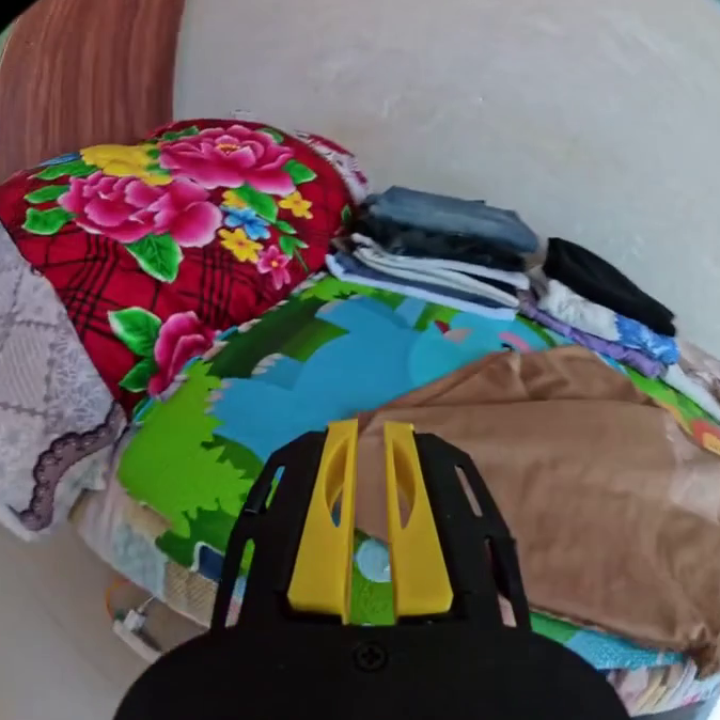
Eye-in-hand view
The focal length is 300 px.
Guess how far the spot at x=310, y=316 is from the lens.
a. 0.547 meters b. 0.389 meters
a.
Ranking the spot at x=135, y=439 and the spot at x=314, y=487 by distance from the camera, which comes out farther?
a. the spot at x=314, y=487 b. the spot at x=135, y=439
b.
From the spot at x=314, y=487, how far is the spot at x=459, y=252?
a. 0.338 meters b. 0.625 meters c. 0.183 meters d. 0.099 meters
b.
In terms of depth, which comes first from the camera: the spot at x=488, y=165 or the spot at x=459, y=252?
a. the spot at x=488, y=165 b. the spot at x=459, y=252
b.
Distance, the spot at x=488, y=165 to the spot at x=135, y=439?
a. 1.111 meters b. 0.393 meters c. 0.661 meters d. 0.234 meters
a.
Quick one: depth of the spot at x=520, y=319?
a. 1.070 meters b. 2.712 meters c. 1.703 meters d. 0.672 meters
d.
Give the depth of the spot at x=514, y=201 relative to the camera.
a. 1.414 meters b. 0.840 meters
b.
